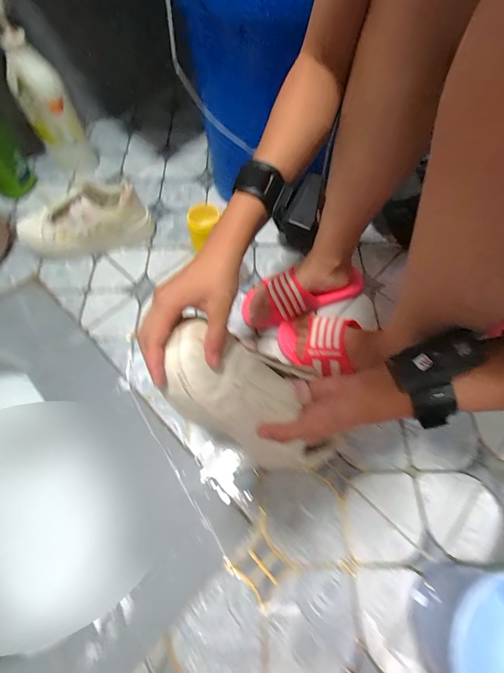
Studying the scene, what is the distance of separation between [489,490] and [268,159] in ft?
1.644

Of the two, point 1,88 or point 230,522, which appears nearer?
point 230,522

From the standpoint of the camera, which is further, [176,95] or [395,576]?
[176,95]

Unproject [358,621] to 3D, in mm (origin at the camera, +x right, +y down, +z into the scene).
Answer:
(122, 327, 343)

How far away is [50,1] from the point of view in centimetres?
61.1

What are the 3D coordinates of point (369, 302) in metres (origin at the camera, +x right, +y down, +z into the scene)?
(0.214, -0.062, 0.544)

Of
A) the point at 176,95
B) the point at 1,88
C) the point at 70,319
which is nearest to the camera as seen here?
the point at 70,319

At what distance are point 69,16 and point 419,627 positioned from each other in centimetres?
122.5

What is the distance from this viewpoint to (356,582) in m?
0.357

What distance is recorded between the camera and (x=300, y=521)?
38.6 centimetres

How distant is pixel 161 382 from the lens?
26.6 centimetres

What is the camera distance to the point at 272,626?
1.122ft

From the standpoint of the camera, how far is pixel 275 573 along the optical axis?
1.198 ft

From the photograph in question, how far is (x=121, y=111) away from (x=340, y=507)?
101.8 cm

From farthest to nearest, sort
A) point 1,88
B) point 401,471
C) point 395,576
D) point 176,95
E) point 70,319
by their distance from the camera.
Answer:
point 176,95 → point 1,88 → point 70,319 → point 401,471 → point 395,576

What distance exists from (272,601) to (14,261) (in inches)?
28.08

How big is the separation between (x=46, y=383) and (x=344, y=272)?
1.683 ft

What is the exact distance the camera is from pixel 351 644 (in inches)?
13.20

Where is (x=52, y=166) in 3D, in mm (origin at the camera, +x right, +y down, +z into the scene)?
(-467, -397, 697)

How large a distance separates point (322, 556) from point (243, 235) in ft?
1.286

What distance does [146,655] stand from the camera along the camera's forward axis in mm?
331

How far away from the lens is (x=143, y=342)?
26.1 cm

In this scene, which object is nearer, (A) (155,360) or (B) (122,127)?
(A) (155,360)
